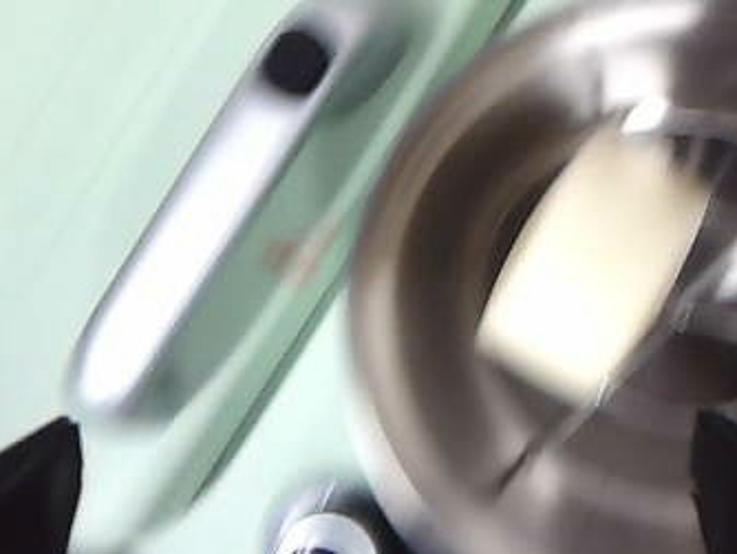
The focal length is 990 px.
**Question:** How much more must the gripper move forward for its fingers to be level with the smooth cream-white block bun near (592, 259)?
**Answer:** 10.7cm

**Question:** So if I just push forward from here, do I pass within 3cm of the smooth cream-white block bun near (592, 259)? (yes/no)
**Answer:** No

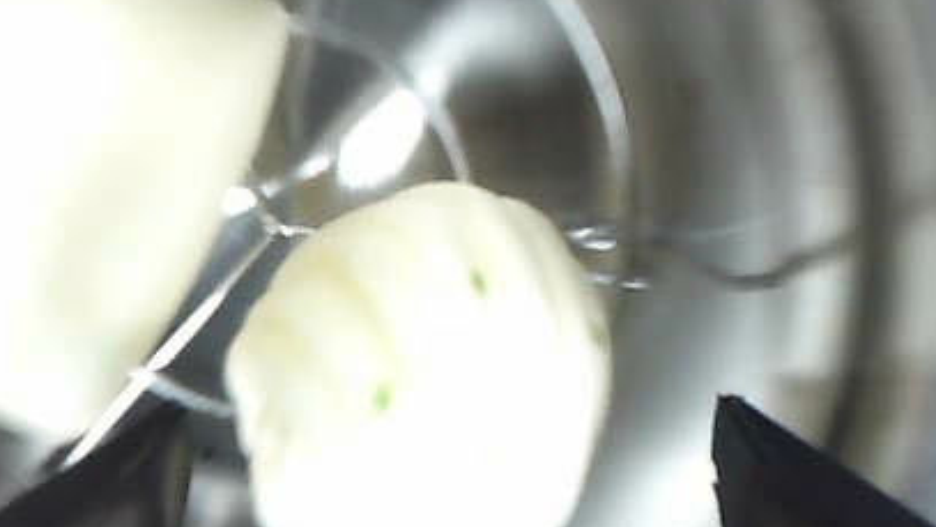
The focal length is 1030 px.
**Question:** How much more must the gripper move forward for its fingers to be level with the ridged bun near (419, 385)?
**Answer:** 0.7cm

